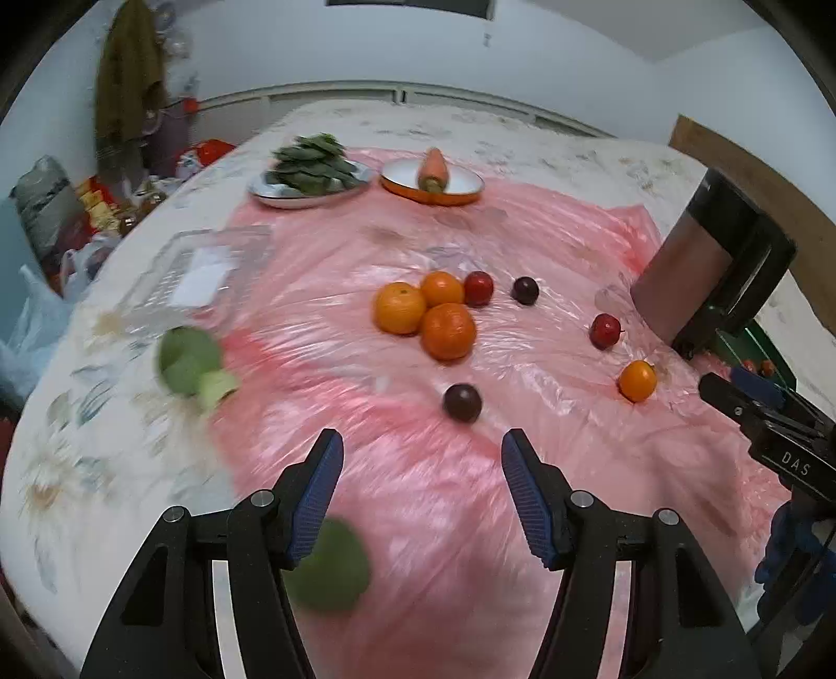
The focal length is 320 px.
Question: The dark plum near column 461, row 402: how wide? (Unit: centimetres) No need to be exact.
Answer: 3 cm.

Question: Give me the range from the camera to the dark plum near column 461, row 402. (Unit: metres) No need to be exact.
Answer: 0.21 m.

